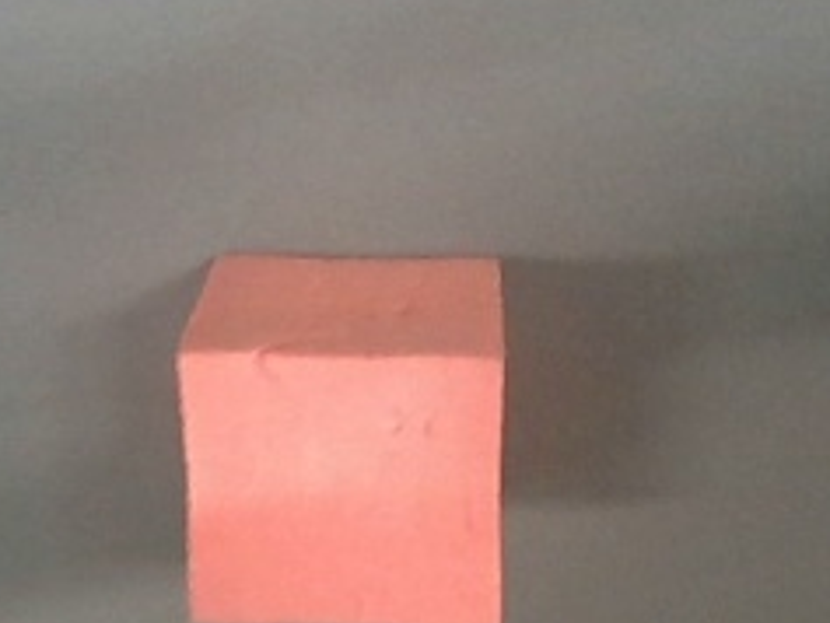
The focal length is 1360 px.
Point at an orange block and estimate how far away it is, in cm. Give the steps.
Pixel: (337, 449)
Endpoints: (183, 446), (502, 446)
Apparent span = 502 - 183 = 319 px
Physical span ≈ 5.9 cm
Distance from the camera = focal length · physical span / apparent span = 1360 · 5.9 / 319 = 25.2 cm
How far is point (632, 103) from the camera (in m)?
0.283
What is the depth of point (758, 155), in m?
0.285
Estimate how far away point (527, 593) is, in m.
0.325
